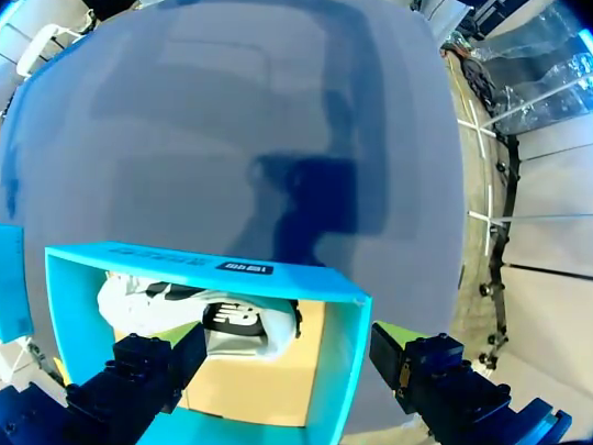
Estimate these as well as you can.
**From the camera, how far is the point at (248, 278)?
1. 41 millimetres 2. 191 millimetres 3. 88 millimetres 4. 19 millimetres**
2

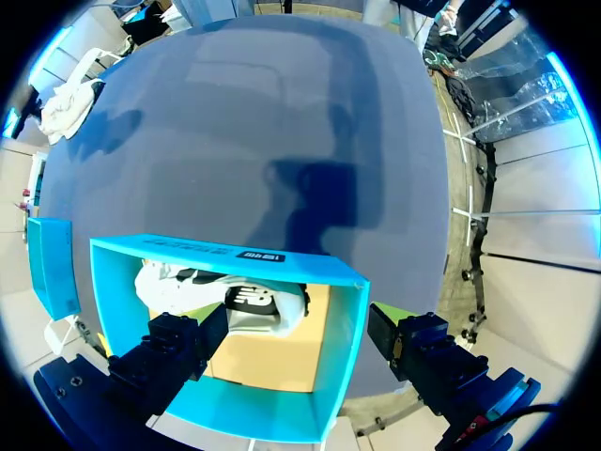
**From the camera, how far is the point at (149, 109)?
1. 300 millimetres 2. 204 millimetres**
1

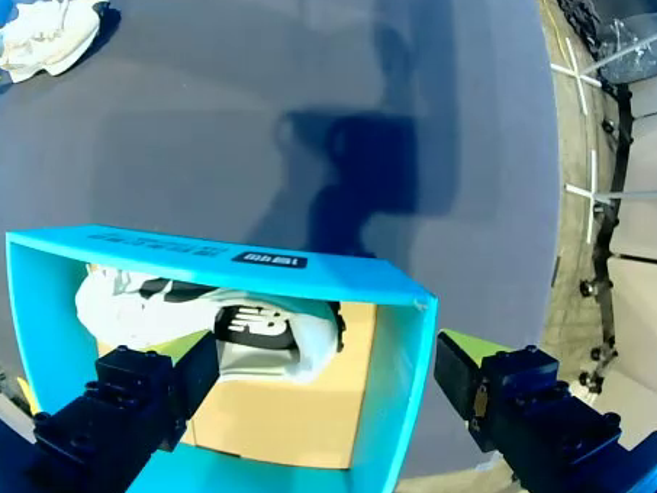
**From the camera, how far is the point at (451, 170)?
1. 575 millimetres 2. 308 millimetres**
2

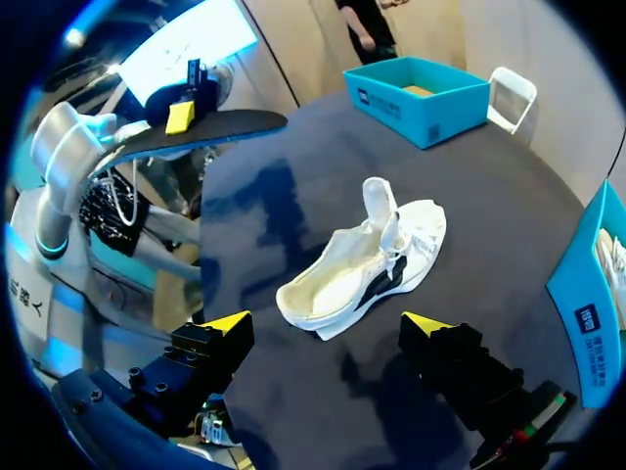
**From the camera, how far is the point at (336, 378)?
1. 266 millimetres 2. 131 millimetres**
1

